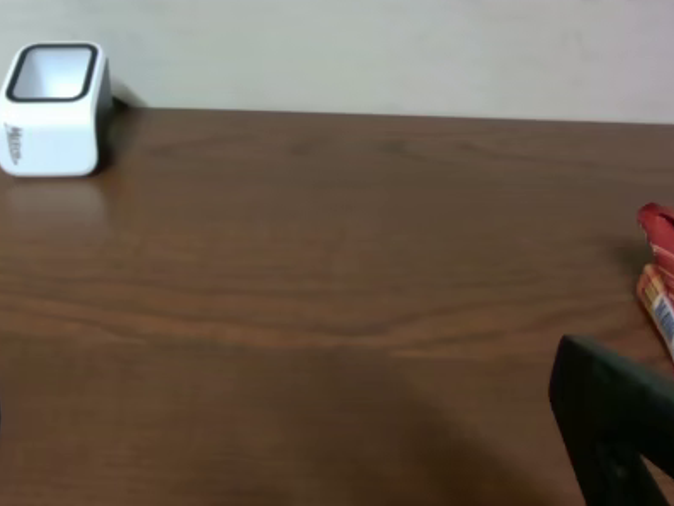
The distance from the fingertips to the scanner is 16.3 inches.
